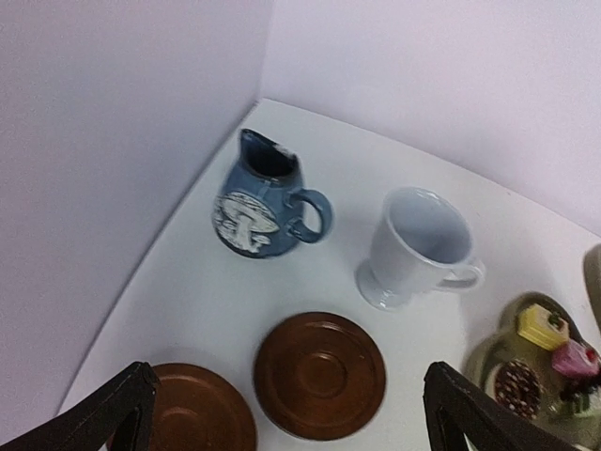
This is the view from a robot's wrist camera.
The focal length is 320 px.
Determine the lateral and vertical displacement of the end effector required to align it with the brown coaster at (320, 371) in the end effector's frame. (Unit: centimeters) 2.3 cm to the right and 12.2 cm down
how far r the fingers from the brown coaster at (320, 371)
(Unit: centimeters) about 15.9 cm
